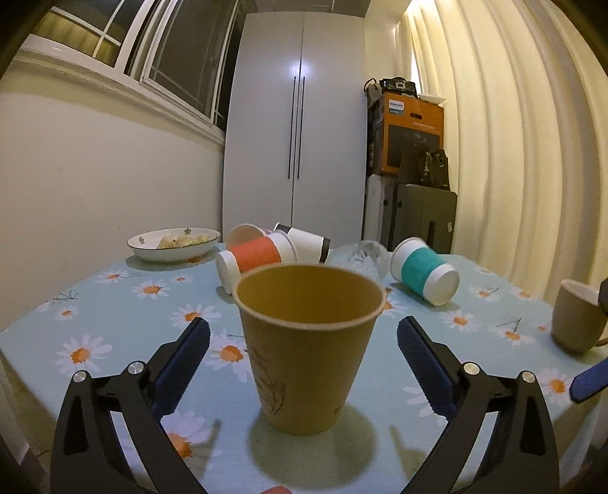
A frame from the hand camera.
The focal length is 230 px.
Operator: Under 200 millimetres from the camera, the tan paper cup at (308, 350)? Answer yes or no.
Robot: Yes.
Operator: In three-dimensional space, how far apart are the tan paper cup at (308, 350) and pixel (232, 154)? A rough figure will do.
Robot: ~1699 millimetres.
Operator: Pixel (265, 83) is how far from the blue daisy tablecloth at (114, 323)? A rough figure will do.
Robot: ~1781 millimetres.
